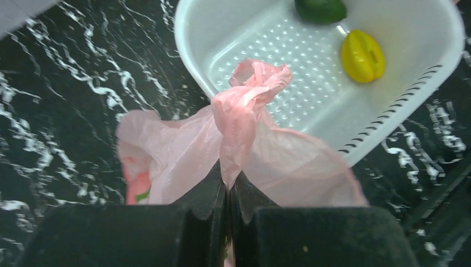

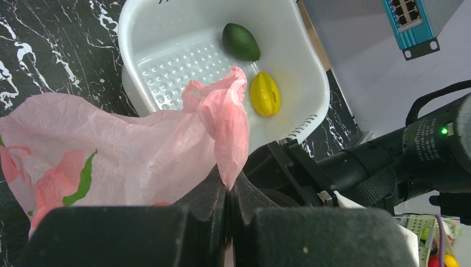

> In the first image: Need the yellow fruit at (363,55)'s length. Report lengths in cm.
About 9.6 cm, I think.
